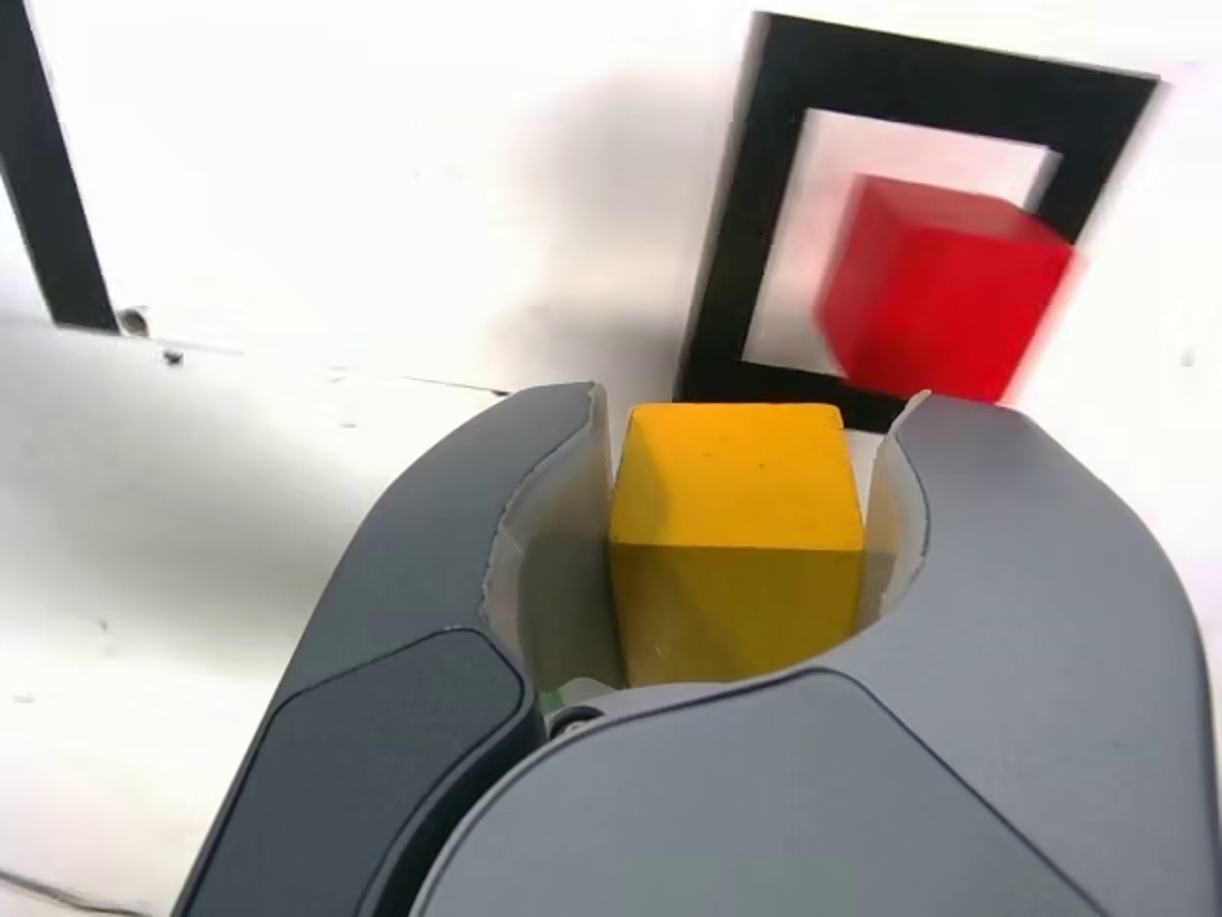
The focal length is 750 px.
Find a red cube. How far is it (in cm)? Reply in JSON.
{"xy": [944, 277], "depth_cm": 16.3}
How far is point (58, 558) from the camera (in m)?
0.281
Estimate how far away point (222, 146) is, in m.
0.191
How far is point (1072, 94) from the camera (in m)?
0.177
